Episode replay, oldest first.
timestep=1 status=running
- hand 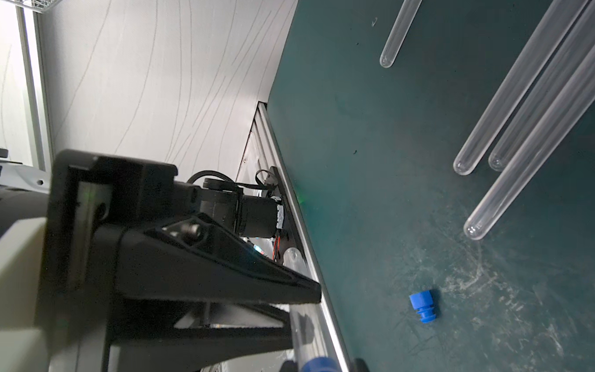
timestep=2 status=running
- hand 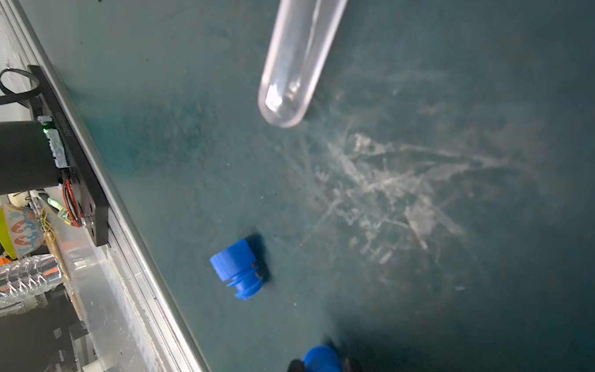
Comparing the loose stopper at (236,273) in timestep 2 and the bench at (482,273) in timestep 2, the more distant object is the loose stopper.
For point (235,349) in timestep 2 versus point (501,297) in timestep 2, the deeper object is point (235,349) in timestep 2.
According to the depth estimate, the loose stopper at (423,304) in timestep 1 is 8.0 in from the camera.
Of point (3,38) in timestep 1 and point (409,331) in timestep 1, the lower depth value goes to point (409,331) in timestep 1.
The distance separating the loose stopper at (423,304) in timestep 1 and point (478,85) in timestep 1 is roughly 6.0 in.
